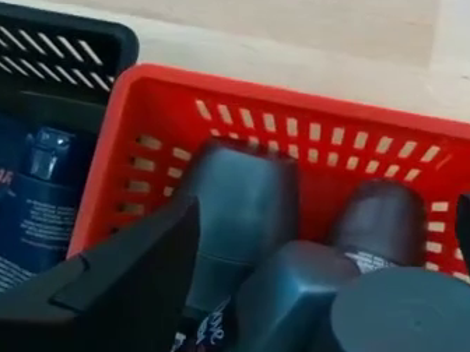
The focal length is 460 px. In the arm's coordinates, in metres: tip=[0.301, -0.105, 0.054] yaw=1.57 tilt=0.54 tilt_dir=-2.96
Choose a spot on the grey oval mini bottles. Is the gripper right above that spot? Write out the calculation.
Grey oval mini bottles: at (249, 207)
Where the gripper would land: (341, 219)
Offset right in the image ~ -0.027 m
Offset up in the image ~ 0.003 m
Image right, in the arm's axes = (cos(yaw), sin(yaw)) = (cos(1.57), sin(1.57)) = (0.001, 1.000)
Image up, in the arm's axes = (-sin(yaw), cos(yaw)) = (-1.000, 0.001)
Move = offset right * image right + offset up * image up = -0.027 * (0.001, 1.000) + 0.003 * (-1.000, 0.001) = (-0.003, -0.027) m
New position = tip + move = (0.301, -0.105) + (-0.003, -0.027) = (0.298, -0.132) m
Distance to move = sqrt((-0.003)**2 + (-0.027)**2) = 0.027 m
Lined up (within 0.02 m)? 0.027 >= 0.02, so no
